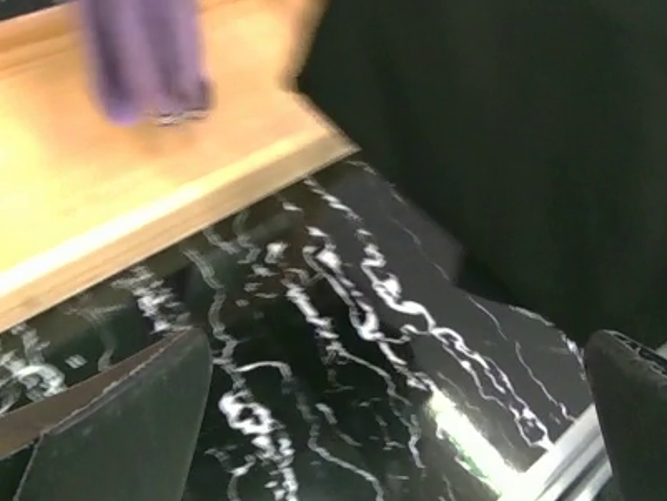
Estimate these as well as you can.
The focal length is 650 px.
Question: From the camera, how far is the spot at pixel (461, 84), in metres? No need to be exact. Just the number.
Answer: 0.32

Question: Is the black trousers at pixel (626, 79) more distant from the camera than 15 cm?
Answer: Yes

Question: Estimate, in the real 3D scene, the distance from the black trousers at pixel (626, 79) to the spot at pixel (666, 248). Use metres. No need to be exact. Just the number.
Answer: 0.08

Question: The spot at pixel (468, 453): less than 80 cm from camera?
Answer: Yes

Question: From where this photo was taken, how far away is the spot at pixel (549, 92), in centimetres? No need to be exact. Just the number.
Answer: 30

